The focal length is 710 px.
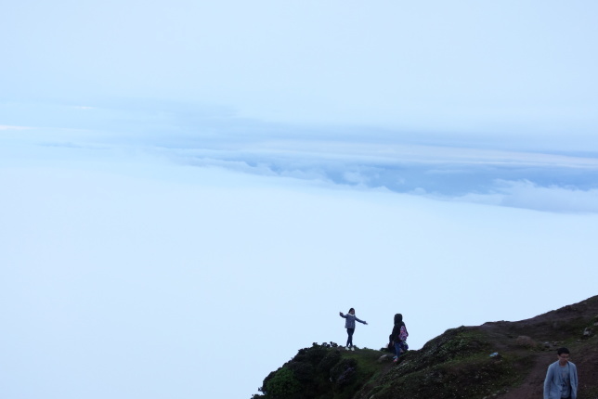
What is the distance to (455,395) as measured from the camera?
70.1 feet

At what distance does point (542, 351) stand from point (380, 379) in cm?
590

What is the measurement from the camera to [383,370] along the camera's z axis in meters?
27.3

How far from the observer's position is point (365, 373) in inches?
1109

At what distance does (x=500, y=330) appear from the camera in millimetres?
26890

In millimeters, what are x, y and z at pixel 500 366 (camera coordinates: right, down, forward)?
(6377, 5265, 22180)

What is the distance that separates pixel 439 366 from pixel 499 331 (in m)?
4.69

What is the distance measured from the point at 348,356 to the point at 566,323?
906cm

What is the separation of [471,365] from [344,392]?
22.6 feet

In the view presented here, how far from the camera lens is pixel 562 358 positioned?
14195mm

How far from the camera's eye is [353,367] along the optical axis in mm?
28903

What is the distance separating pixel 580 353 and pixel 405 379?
5.54 m

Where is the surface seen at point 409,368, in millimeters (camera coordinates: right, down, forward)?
(3971, 6064, 25147)

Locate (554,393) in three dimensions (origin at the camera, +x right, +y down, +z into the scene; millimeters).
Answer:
(5176, 3936, 14176)

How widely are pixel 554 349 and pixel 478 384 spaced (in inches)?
139

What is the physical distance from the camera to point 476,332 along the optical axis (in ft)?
86.1

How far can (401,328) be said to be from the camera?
2773cm

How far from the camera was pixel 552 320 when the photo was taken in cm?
2705
